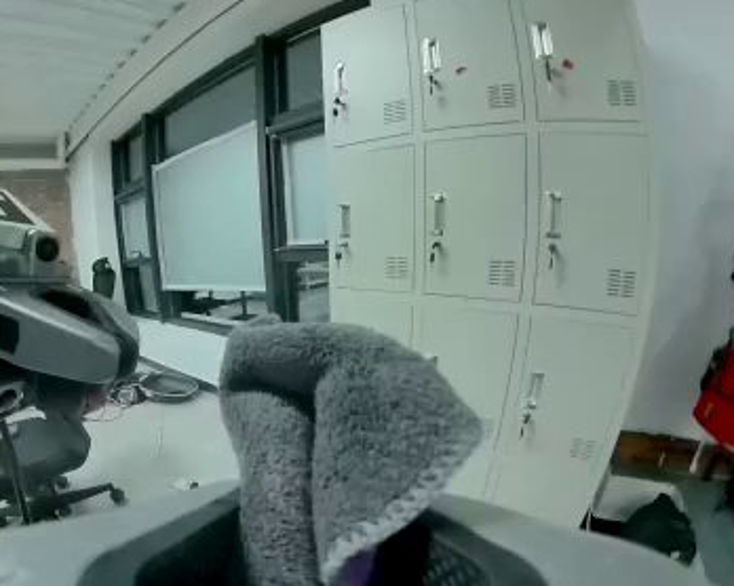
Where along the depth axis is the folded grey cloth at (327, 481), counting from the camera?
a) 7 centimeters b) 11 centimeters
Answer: a
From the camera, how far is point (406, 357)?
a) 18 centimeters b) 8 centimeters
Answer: b
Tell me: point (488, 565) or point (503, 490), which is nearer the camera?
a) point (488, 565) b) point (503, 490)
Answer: a
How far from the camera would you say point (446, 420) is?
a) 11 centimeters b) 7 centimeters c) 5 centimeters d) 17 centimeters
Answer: b
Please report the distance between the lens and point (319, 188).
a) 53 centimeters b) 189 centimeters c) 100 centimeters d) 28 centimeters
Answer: b
